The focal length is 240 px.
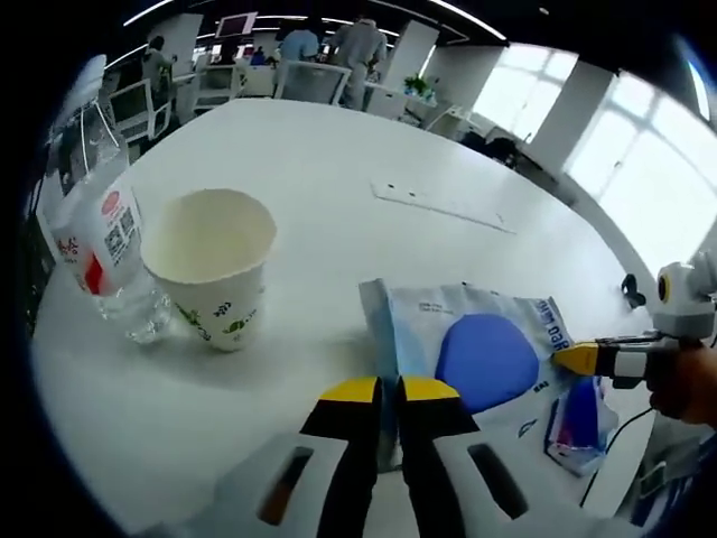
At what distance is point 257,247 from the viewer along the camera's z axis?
0.360 ft

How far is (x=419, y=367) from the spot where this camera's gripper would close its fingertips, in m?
0.03

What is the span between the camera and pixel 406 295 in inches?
6.13

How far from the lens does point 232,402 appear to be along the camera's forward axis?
108mm

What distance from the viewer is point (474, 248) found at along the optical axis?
0.996ft

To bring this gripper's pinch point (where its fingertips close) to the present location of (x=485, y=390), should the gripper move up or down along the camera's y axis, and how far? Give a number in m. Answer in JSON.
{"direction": "down", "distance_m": 0.024}

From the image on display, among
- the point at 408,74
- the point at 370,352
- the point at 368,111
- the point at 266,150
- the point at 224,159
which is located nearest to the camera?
the point at 370,352

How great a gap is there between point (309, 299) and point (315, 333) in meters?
0.03

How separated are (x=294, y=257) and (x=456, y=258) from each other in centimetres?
18.2

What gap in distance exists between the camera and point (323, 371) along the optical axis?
0.14 metres

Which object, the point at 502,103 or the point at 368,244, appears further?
the point at 502,103

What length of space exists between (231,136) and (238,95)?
2.31 m

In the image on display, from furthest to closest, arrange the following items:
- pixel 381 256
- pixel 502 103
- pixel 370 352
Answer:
pixel 502 103
pixel 381 256
pixel 370 352

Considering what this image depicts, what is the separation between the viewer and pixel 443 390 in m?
0.09

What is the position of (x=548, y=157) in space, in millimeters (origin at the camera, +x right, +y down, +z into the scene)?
(2005, -1433, 2065)

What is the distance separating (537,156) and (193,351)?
3341 millimetres

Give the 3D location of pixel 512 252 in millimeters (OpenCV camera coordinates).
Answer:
(211, -39, 341)

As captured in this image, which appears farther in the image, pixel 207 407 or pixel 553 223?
pixel 553 223

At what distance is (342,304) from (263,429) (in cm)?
11.0

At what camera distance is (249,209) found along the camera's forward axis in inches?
4.18

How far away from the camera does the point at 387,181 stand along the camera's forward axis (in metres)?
0.35

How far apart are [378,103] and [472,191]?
260.3cm

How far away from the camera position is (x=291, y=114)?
0.47 meters

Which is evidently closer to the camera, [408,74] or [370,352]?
[370,352]

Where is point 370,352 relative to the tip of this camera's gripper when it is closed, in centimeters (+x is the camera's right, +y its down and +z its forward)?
(-0.6, 0.4, 4.0)

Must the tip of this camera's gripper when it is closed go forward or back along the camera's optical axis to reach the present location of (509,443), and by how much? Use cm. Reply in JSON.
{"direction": "back", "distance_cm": 7.0}

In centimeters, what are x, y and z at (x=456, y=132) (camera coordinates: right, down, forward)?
(92.8, -178.1, 245.1)
